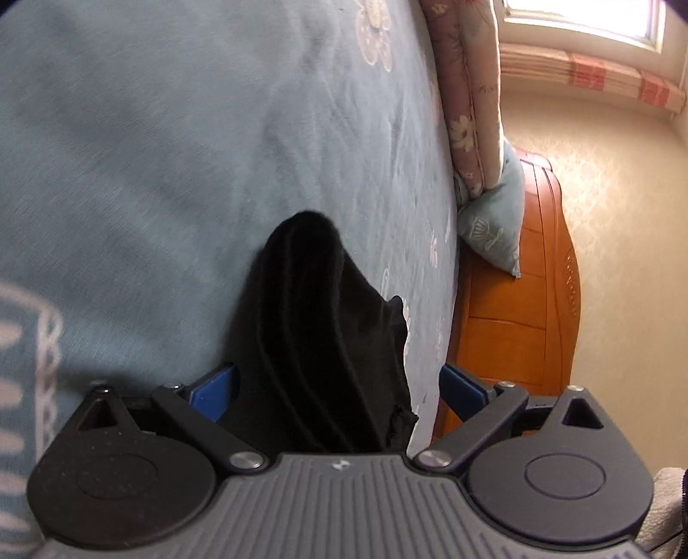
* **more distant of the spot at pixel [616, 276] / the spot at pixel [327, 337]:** The spot at pixel [616, 276]
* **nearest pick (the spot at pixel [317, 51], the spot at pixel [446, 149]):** The spot at pixel [317, 51]
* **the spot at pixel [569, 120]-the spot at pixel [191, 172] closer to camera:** The spot at pixel [191, 172]
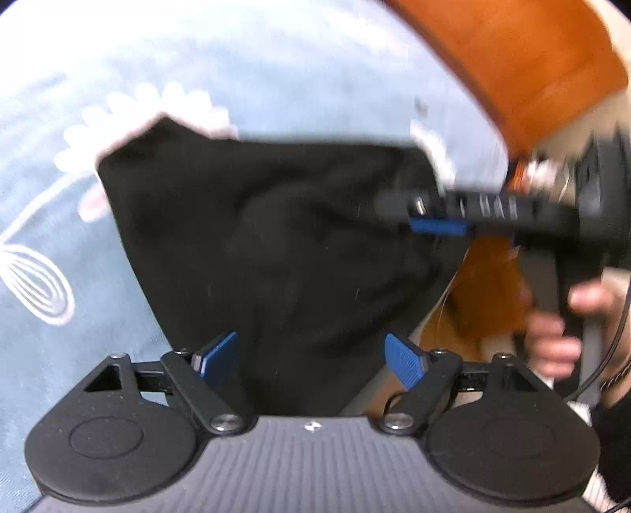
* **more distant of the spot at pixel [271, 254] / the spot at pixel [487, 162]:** The spot at pixel [487, 162]
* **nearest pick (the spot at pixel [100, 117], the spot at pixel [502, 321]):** The spot at pixel [100, 117]
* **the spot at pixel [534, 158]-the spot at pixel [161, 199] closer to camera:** The spot at pixel [161, 199]
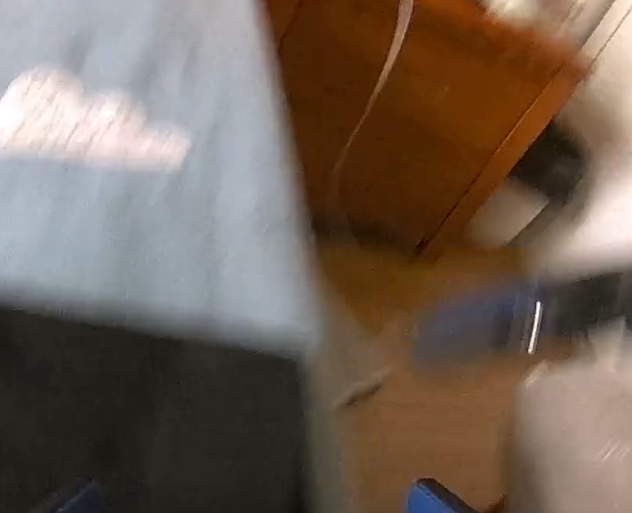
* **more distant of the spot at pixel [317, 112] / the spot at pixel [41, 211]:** The spot at pixel [317, 112]
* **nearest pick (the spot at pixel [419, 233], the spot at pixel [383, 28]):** The spot at pixel [383, 28]
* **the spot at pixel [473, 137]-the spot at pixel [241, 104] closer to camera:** The spot at pixel [241, 104]
